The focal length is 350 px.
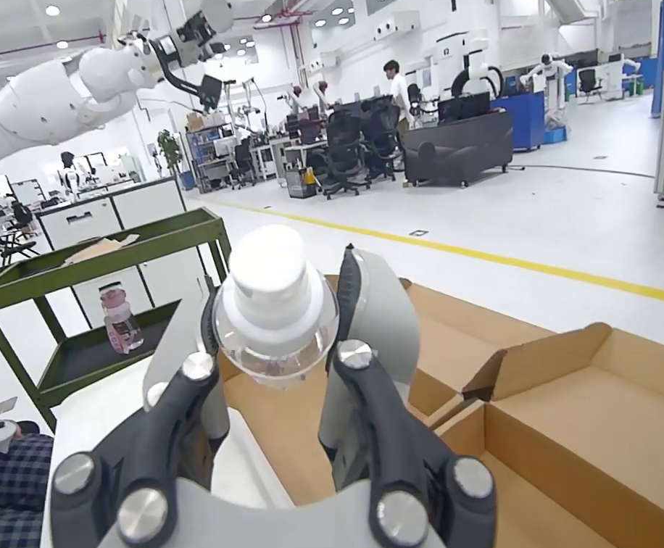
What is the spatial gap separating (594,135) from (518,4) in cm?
191.0

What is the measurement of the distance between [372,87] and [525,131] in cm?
282.6

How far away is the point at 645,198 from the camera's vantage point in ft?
8.53

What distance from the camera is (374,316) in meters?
0.11

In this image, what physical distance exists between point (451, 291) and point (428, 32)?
15.772 ft

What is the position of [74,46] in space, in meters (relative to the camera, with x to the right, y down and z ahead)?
(-4.664, -4.172, 5.560)

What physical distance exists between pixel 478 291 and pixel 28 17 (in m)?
7.22

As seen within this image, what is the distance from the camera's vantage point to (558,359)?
16.62 inches

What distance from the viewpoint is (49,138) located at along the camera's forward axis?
19.44 inches

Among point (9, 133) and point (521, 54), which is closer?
point (9, 133)

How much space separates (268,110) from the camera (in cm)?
616.8

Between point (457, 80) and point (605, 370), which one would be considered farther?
point (457, 80)

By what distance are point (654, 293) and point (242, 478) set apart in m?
1.99

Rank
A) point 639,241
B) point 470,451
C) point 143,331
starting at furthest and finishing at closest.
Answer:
point 639,241 → point 143,331 → point 470,451

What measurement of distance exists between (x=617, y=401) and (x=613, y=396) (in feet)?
0.03

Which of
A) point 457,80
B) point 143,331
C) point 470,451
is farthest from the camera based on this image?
point 457,80

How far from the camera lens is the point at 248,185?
630.6cm

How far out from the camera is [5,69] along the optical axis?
511.1 centimetres

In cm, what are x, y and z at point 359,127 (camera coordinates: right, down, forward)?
(32.0, -182.1, 437.5)

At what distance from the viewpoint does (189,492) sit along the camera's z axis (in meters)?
0.06

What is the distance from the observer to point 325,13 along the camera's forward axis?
626.1 cm

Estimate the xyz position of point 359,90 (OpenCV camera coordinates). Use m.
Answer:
(0.468, -3.295, 6.261)

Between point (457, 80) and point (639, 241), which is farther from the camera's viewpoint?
point (457, 80)
